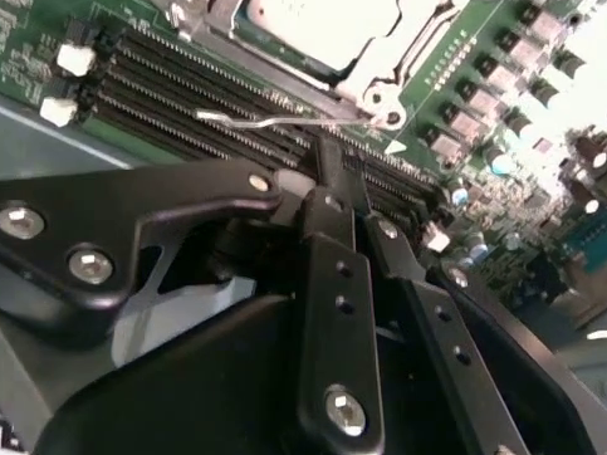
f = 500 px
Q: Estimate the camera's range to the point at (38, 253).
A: It's 6.9 centimetres away.
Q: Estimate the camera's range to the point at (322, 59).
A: It's 16.3 centimetres away.
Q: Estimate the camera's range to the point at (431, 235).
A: It's 19.9 centimetres away.
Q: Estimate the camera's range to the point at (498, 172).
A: It's 20.1 centimetres away.
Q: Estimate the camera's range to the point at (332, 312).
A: It's 8.2 centimetres away.
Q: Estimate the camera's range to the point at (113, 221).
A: It's 8.1 centimetres away.
